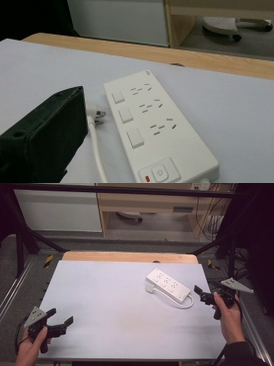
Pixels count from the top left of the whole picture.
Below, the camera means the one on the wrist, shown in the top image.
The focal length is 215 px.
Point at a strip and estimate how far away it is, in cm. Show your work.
Pixel: (158, 129)
Edge pixels: (126, 151), (193, 128)
Size in the image = sqrt((193 - 126)^2 + (151 - 128)^2) = 71 px
True size ≈ 8.4 cm
Depth = focal length * true size / size in the image = 215 * 8.4 / 71 = 25.4 cm
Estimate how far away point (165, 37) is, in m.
1.65
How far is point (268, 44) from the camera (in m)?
1.74
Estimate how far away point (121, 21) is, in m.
1.70
